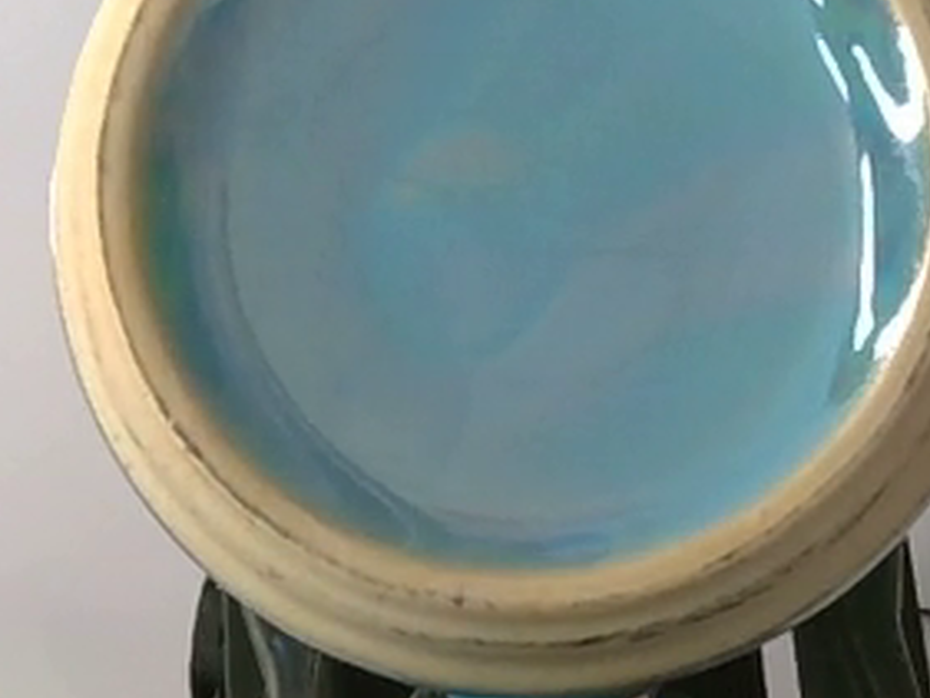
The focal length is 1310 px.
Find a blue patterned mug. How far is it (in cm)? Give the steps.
Pixel: (541, 190)
Edges: (70, 96), (886, 549)
Apparent span = √((886 − 70)² + (549 − 96)²) = 933 px
Physical span ≈ 7.5 cm
Distance from the camera = focal length × physical span / apparent span = 1310 × 7.5 / 933 = 10.5 cm
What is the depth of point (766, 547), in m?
0.10
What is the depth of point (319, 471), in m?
0.10
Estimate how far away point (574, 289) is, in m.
0.10
